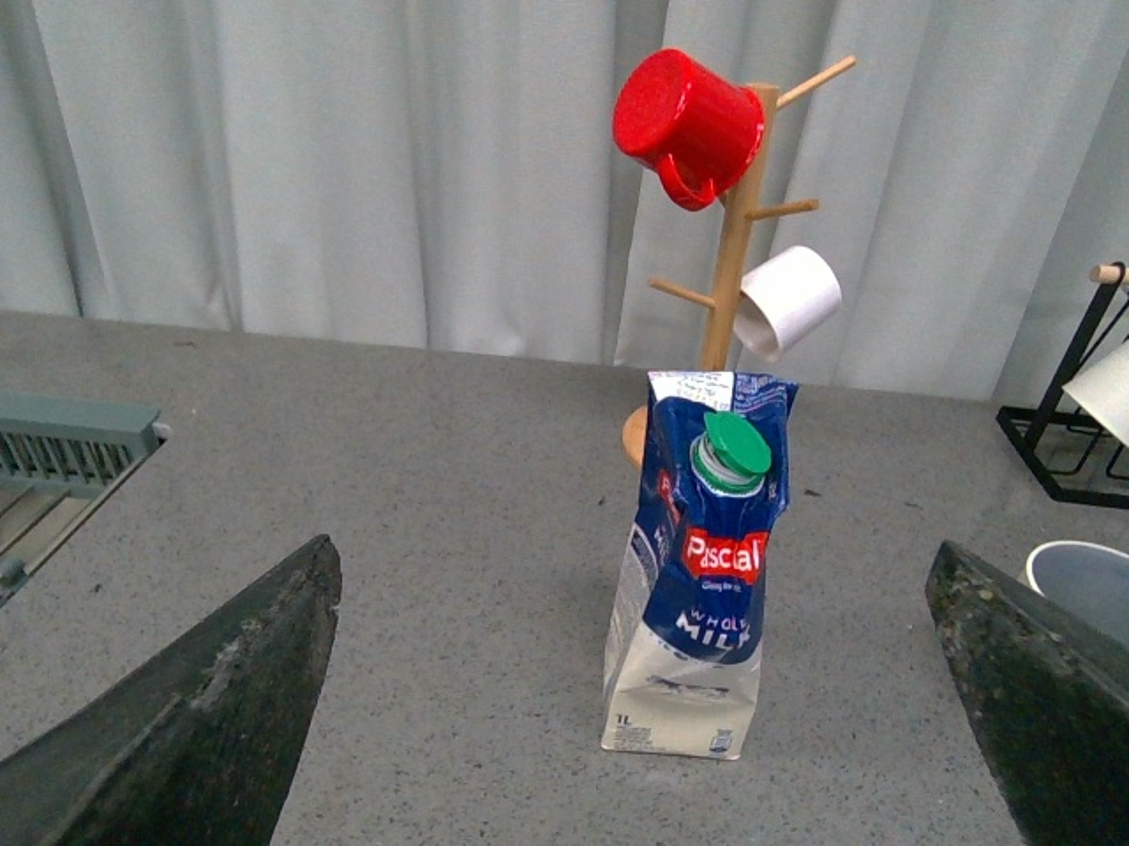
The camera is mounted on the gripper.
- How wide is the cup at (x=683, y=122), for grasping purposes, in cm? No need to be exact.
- I'd estimate 9 cm.
